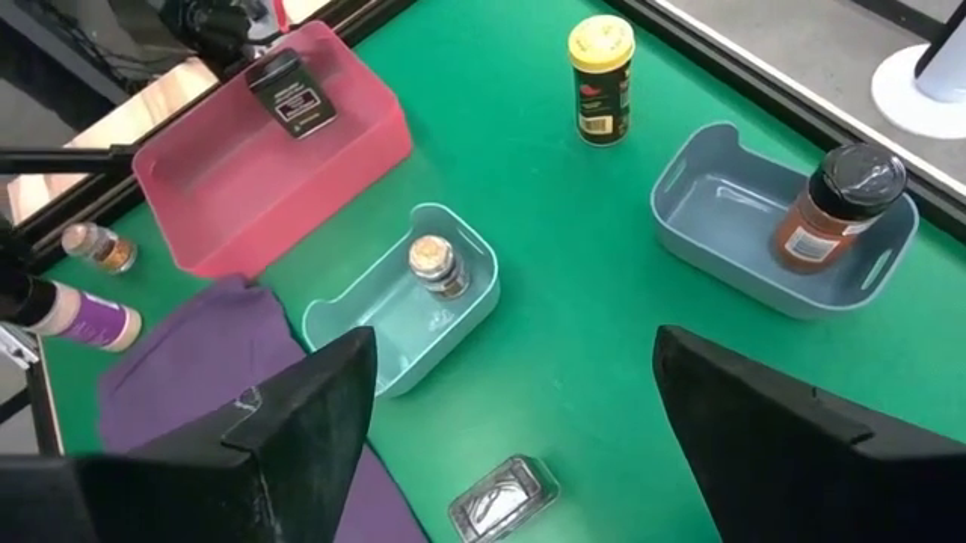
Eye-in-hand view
> How far is the fingertip position from the black-lidded jar located at (830, 204)?
28.2 centimeters.
> What's the straight-line gap from fingertip to the grey-blue bin located at (762, 227)?
36.2 centimeters.
> In gripper-forward terms, how far away is the pale teal bin located at (402, 308) from the tips?
30.5 centimeters.
